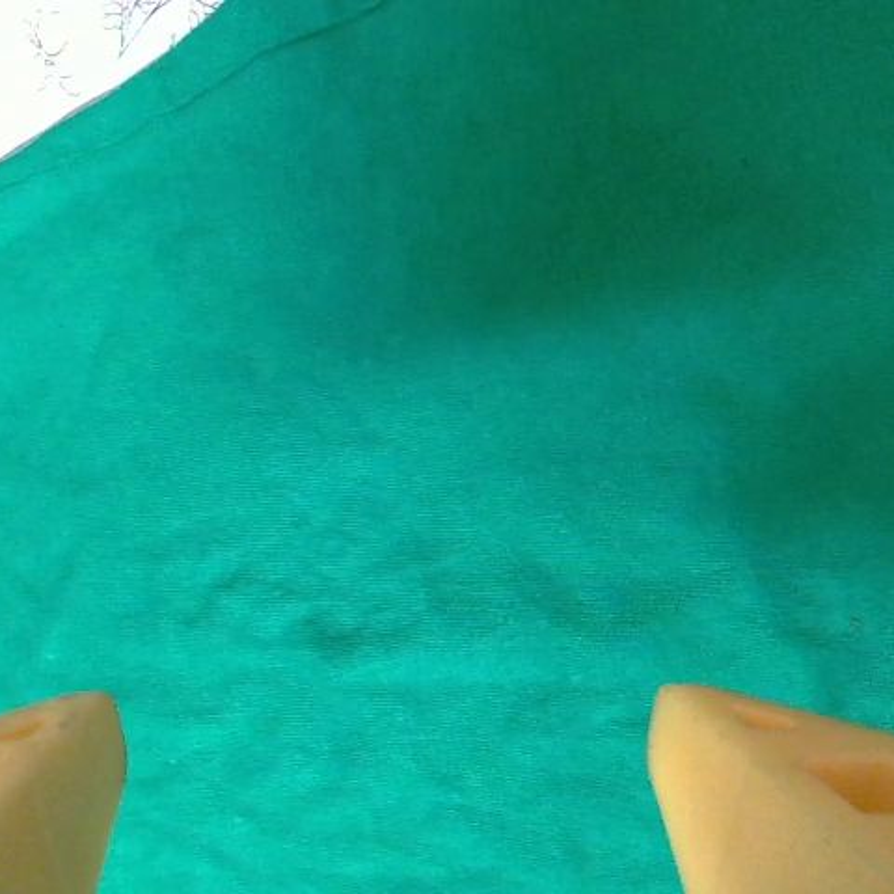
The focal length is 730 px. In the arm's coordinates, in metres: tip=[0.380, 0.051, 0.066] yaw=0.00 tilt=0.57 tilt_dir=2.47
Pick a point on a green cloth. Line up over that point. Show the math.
Green cloth: at (436, 377)
Spot straight below the gripper: (506, 607)
Error right in the picture ≈ -0.013 m
Error up in the picture ≈ 0.044 m
Picture right, in the arm's axes = (cos(yaw), sin(yaw)) = (cos(0.00), sin(0.00)) = (1.000, 0.000)
Picture up, in the arm's axes = (-sin(yaw), cos(yaw)) = (0.000, 1.000)
Move = error right * picture right + error up * picture up = -0.013 * (1.000, 0.000) + 0.044 * (0.000, 1.000) = (-0.013, 0.044) m
Goal = tip + move = (0.380, 0.051) + (-0.013, 0.044) = (0.367, 0.095) m
Length of the move = sqrt((-0.013)^2 + 0.044^2) = 0.046 m
Lined up to begin with (within 0.02 m)? 0.046 >= 0.02, so no
